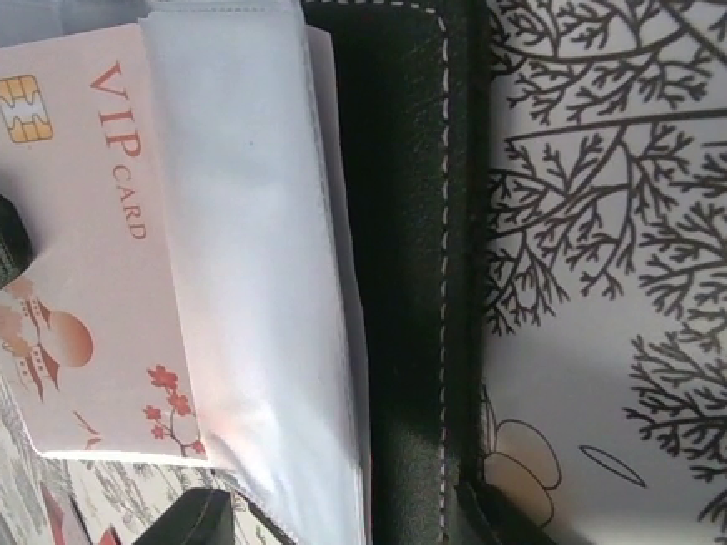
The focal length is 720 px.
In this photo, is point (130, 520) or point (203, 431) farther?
point (130, 520)

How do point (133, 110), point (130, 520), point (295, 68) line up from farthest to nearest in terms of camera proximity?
point (130, 520), point (133, 110), point (295, 68)

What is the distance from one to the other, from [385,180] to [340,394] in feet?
0.096

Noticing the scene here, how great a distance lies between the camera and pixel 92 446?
15.1 centimetres

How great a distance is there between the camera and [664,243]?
0.065 m

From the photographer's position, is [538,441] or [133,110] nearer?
[538,441]

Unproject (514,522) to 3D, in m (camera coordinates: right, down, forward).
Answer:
(0.017, 0.028, 0.079)

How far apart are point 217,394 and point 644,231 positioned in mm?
77

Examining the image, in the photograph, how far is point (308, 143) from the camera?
0.269 ft

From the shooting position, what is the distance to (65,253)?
132mm

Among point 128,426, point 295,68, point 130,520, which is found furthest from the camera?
point 130,520

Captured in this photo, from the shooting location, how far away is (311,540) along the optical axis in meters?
0.112

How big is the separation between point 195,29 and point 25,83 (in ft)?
0.144

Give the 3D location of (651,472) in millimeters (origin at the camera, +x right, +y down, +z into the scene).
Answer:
(29, 20, 73)

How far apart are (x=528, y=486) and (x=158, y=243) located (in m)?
0.073

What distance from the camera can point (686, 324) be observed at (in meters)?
0.066

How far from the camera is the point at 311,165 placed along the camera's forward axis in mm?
83

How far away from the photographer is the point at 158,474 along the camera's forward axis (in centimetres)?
20.6

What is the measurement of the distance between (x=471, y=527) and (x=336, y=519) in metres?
0.028

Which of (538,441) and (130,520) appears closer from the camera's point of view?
(538,441)

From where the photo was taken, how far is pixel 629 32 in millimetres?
62

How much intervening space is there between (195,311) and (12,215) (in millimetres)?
44

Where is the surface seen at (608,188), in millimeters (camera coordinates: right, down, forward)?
(23, -8, 68)
